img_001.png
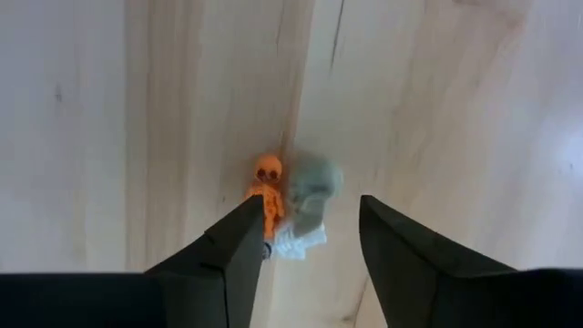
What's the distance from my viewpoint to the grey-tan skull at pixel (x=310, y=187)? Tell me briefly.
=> Its depth is about 121 millimetres.
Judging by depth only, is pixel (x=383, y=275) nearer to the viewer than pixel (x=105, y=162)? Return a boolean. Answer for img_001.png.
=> true
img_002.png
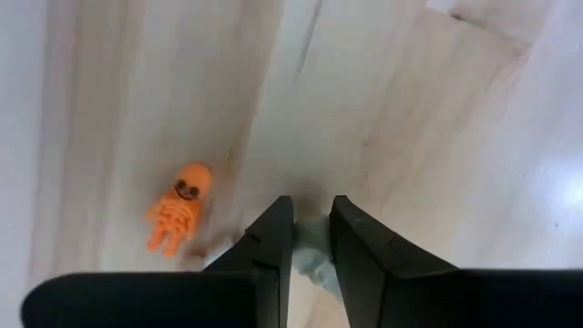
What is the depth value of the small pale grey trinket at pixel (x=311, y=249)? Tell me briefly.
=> Its depth is about 104 millimetres.
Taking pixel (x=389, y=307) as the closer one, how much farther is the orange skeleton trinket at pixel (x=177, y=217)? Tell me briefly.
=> Roughly 43 millimetres.
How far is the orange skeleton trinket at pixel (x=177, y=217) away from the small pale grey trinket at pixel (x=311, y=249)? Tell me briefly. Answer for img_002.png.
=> About 48 millimetres, straight-line.
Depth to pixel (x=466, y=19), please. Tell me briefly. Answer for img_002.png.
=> Approximately 102 millimetres.
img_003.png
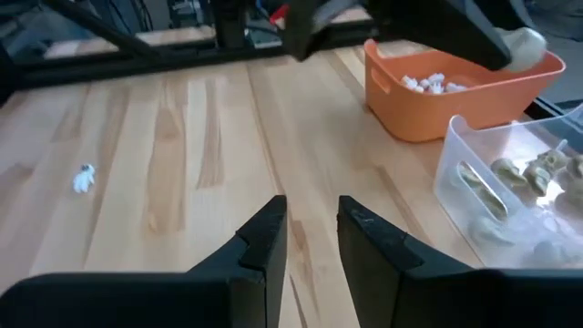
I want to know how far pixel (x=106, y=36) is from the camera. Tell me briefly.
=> 455 millimetres from the camera.
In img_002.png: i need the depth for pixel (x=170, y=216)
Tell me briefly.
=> 105 millimetres, roughly.
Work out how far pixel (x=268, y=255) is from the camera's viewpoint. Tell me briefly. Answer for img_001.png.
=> I'd estimate 128 millimetres.
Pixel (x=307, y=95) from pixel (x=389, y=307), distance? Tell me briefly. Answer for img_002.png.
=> About 71 millimetres.
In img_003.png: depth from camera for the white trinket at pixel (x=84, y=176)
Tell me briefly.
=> 326 millimetres, roughly.
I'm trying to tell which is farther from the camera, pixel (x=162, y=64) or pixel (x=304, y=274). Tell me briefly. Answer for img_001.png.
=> That would be pixel (x=304, y=274).
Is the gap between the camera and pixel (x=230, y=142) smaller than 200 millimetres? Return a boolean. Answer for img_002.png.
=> true
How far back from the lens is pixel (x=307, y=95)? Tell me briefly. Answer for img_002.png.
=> That's 105 millimetres.
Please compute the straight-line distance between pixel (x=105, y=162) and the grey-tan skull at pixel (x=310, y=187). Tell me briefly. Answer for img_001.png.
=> Roughly 88 millimetres.
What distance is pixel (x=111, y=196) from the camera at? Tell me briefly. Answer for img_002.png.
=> Depth: 109 millimetres.
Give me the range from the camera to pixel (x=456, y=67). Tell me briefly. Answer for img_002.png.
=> Maybe 106 millimetres.
